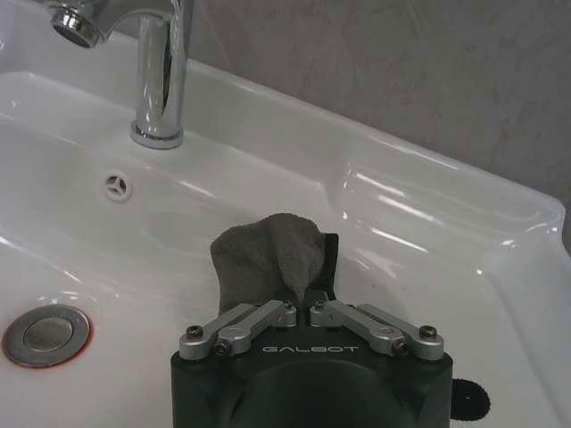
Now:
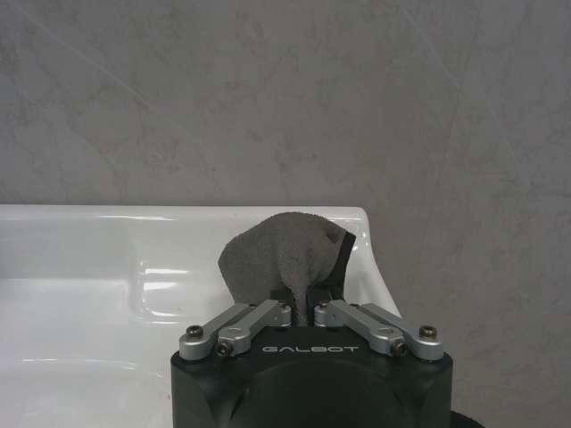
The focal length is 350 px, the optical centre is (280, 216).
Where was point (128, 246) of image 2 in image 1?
[337, 149]
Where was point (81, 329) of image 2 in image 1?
[287, 201]
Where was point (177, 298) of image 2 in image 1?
[371, 208]
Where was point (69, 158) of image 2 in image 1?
[321, 53]
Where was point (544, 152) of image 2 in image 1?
out of view
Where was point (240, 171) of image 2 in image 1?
[459, 120]
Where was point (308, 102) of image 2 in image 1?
[562, 78]
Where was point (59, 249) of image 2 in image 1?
[277, 129]
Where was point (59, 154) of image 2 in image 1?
[314, 46]
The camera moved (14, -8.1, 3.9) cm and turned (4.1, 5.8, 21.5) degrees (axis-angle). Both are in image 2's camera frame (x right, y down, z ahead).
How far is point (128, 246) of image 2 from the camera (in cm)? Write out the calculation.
Same point in image 1: (337, 149)
Lens distortion: small
With the camera's turn undone = (337, 149) rotated by (-4.1, -5.8, -21.5) degrees = (278, 165)
Parallax in x = 278 - 128 = 150 px
Pixels from centre = 278 - 280 = -2 px
Depth = (focal length · move right - pixels from centre · move ahead) / parallax = (350 · 14 - (-2) · 3.9) / 150 = (4900 - (-7.8)) / 150 = 4907.8 / 150 = 32.7 cm
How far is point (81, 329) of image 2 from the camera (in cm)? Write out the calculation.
Same point in image 1: (287, 201)
Lens distortion: small
With the camera's turn undone = (287, 201) rotated by (-4.1, -5.8, -21.5) degrees = (251, 231)
Parallax in x = 251 - 81 = 170 px
Pixels from centre = 251 - 280 = -29 px
Depth = (focal length · move right - pixels from centre · move ahead) / parallax = (350 · 14 - (-29) · 3.9) / 170 = (4900 - (-113.1)) / 170 = 5013.1 / 170 = 29.5 cm
